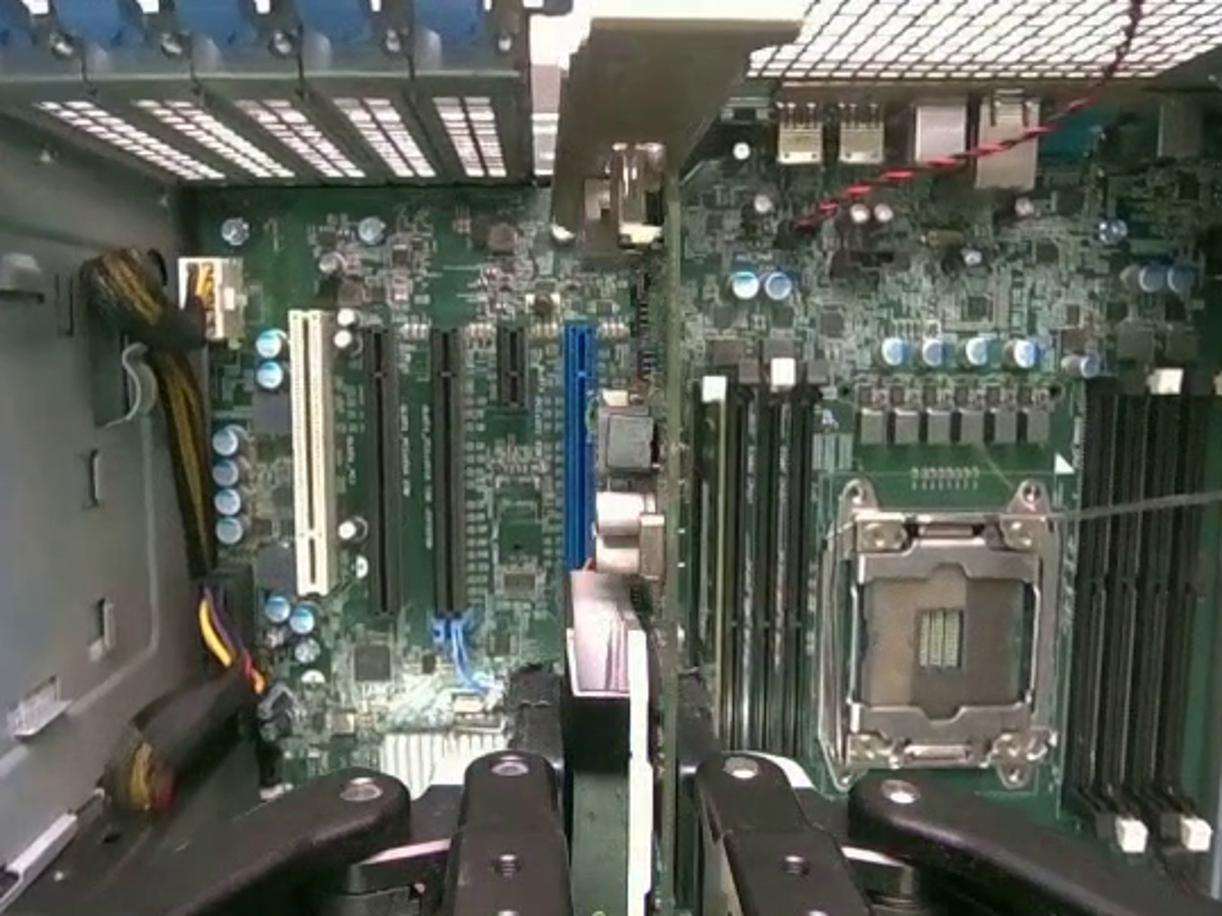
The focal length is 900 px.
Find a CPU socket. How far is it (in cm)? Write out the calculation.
Pixel: (937, 599)
Opposite edges: (938, 513), (938, 765)
Size in pixels = 765 - 513 = 252 px
True size ≈ 8.3 cm
Distance = focal length · true size / size in pixels = 900 · 8.3 / 252 = 29.6 cm
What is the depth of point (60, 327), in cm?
20.6
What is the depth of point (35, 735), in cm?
19.4
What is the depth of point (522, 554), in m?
0.282
